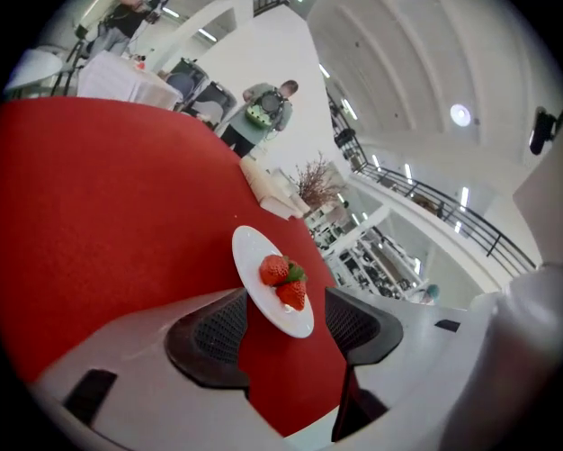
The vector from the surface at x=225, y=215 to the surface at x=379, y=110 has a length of 746.0 cm.
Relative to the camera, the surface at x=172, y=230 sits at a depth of 11.5 cm.
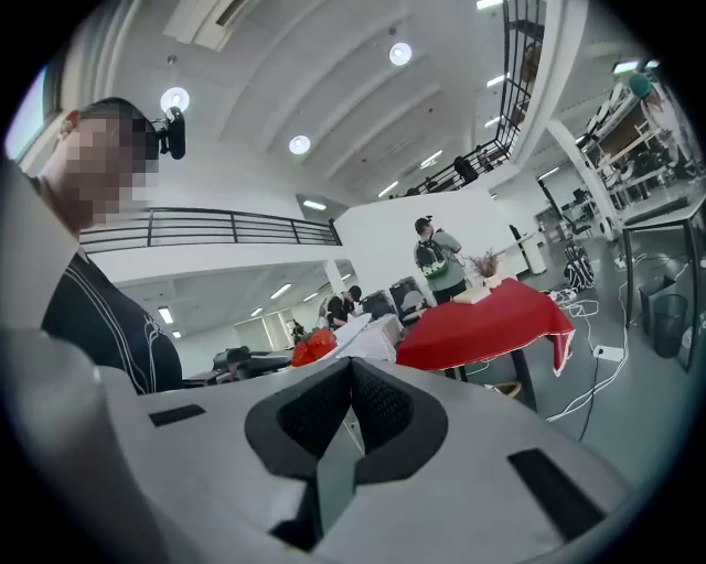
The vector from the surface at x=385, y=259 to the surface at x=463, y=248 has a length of 191.7 cm.
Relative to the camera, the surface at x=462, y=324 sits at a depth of 66.9 cm.
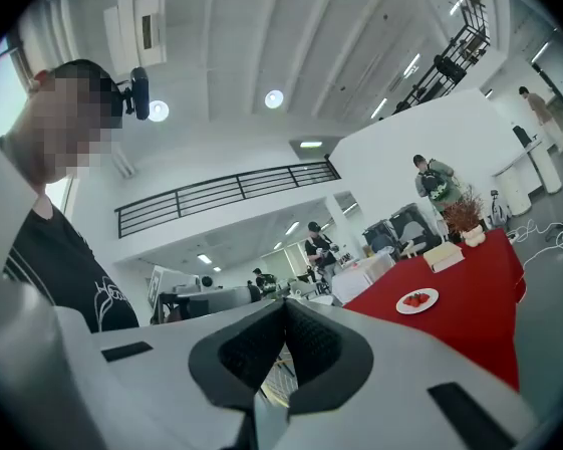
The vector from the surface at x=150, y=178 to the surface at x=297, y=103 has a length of 559.4 cm.
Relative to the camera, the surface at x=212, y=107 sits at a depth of 392.1 cm.
